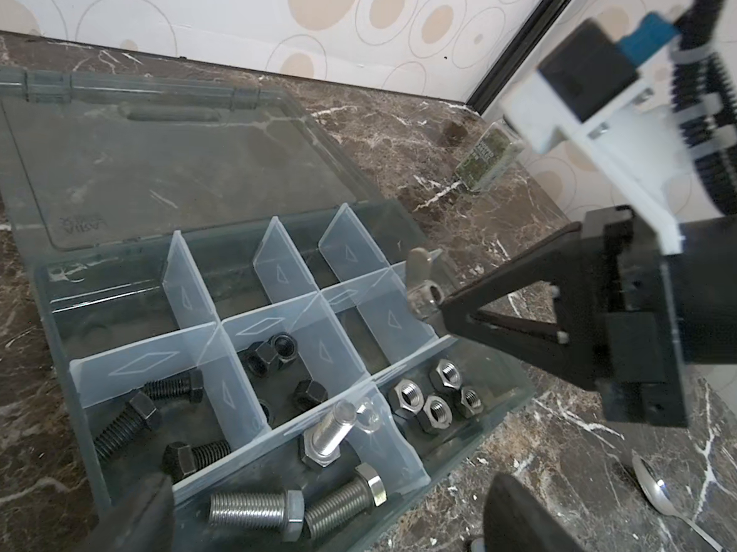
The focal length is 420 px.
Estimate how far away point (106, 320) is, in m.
0.263
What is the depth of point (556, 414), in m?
0.401
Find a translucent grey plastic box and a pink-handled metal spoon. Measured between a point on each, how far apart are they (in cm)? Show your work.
Translucent grey plastic box: at (175, 179), depth ≈ 36.2 cm
Pink-handled metal spoon: at (651, 484), depth ≈ 38.7 cm
Gap in the image plane ≈ 50.0 cm
Depth gap = 38.7 − 36.2 = 2.5 cm
Total distance = √(gap in the image plane² + depth gap²) = √(50.0² + 2.5²) = 50.1 cm
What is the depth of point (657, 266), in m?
0.152
